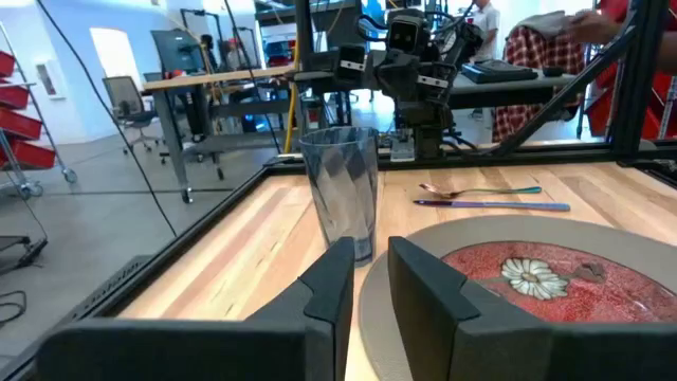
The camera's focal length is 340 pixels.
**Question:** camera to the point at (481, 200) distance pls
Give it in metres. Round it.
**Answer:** 0.55 metres.

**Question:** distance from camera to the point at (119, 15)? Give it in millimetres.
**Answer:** 4826 millimetres.

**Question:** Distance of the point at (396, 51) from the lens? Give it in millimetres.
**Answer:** 508 millimetres.

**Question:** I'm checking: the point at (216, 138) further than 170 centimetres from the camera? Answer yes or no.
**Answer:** Yes.

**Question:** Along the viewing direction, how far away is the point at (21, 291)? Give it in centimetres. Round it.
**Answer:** 186 centimetres.

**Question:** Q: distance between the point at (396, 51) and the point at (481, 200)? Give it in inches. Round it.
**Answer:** 11 inches.

